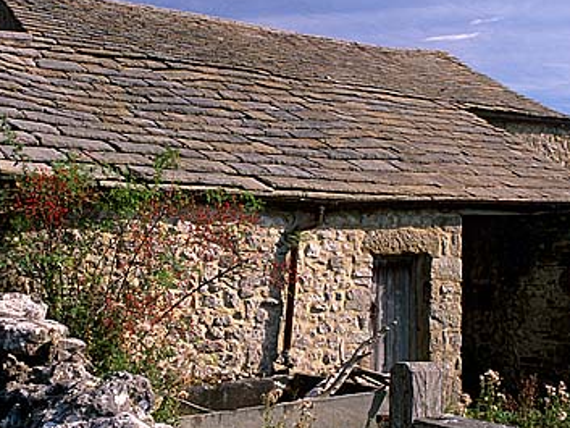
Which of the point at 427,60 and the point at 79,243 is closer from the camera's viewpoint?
the point at 79,243

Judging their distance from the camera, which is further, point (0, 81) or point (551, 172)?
point (551, 172)

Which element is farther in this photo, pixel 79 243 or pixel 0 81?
pixel 0 81

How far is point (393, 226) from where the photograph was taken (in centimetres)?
913

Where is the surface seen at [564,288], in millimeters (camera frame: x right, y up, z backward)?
(4272, -1139, -11250)

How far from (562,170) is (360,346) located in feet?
19.3

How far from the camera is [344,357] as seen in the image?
8646 millimetres

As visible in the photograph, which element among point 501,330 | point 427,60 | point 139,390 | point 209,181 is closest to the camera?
point 139,390

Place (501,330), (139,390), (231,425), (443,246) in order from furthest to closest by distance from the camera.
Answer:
1. (501,330)
2. (443,246)
3. (231,425)
4. (139,390)

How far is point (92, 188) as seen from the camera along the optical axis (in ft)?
22.3

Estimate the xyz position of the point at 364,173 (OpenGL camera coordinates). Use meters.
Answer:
(1.01, 0.52, -9.32)

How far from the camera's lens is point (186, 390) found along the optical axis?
6920 millimetres

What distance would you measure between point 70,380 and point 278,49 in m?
12.4

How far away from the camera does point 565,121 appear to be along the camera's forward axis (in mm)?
16856

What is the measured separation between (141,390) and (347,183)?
213 inches

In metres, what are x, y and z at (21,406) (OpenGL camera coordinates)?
(-1.42, -1.04, -3.83)

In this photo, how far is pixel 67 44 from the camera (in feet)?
34.4

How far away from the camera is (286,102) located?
36.5 feet

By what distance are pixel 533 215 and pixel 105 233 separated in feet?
24.1

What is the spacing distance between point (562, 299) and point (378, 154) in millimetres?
3788

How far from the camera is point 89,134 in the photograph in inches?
309

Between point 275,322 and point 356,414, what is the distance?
5.80ft

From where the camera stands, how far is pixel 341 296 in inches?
339
